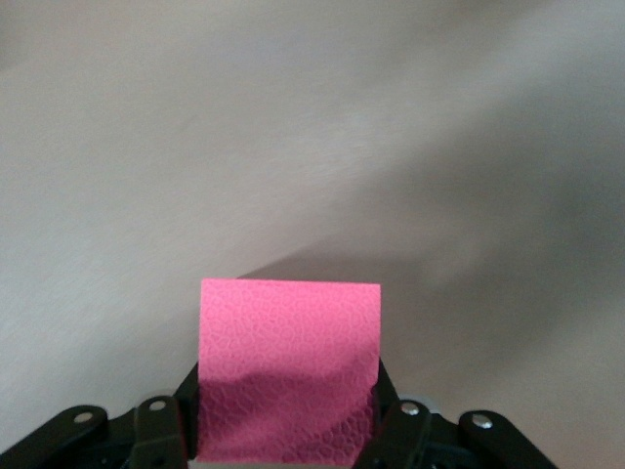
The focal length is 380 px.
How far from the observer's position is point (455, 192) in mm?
189

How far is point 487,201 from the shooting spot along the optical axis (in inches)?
7.45

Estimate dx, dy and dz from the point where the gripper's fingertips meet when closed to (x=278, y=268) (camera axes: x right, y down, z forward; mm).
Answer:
(-8, -48, 20)

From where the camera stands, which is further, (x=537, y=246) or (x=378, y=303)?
(x=537, y=246)

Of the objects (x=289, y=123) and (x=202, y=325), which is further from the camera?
(x=289, y=123)

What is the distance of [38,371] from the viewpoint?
178mm

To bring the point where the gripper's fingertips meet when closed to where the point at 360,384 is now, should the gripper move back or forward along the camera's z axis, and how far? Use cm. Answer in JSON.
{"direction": "back", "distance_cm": 3.9}

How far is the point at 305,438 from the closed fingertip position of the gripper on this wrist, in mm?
43

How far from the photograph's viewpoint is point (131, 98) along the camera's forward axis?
181 millimetres

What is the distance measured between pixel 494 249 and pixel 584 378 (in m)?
0.082

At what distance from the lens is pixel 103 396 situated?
0.180 m

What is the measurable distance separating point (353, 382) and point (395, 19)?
0.565 ft

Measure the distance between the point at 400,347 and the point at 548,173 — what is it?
0.116 metres

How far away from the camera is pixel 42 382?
17.8 cm

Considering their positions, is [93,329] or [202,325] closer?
[202,325]

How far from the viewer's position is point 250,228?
0.184 m

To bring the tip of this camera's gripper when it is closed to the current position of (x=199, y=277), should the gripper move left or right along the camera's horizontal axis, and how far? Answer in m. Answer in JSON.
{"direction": "left", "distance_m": 0.046}

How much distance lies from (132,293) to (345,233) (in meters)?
0.107

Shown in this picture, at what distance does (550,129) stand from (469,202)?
5.7cm

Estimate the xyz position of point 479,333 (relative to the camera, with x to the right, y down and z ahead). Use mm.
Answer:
(82, 48, 189)

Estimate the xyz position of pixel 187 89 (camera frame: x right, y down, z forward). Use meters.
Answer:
(-0.062, -0.072, 0.183)

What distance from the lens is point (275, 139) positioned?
7.28 inches

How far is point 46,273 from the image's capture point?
0.586 ft

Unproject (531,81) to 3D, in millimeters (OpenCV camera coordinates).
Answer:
(110, -80, 191)

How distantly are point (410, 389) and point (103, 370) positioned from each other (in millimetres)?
149
